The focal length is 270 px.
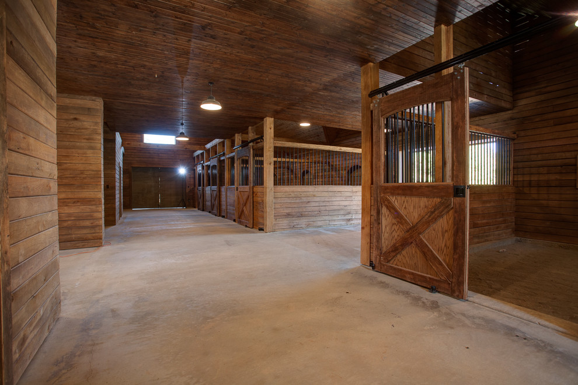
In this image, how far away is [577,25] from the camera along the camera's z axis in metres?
1.85

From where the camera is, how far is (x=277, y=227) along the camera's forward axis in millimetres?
6504

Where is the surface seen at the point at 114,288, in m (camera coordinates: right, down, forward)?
(-1.81, 1.00, 2.77)

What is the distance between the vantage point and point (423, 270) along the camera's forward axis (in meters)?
2.80

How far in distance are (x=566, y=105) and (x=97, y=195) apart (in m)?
9.01

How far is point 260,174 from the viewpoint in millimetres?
7277

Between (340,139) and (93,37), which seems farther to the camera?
(340,139)

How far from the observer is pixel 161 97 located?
522 cm

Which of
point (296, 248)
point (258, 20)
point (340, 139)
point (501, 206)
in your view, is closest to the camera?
point (258, 20)

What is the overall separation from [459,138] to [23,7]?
10.8 feet

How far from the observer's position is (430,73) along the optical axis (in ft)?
9.04

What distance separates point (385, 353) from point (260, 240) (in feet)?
12.7

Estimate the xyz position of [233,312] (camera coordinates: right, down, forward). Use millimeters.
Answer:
(-457, 994, 2215)

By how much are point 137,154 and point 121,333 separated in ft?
42.0

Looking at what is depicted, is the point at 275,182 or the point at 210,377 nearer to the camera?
the point at 210,377

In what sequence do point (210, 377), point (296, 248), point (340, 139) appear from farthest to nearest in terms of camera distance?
point (340, 139), point (296, 248), point (210, 377)

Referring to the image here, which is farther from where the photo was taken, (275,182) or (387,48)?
(275,182)

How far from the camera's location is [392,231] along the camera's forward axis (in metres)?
3.17

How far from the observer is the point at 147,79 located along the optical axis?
4355mm

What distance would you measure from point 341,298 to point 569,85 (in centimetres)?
629

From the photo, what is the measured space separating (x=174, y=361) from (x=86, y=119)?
5.00 metres

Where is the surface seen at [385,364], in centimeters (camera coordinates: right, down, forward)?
(56, 100, 155)

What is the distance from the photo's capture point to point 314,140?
11.7m
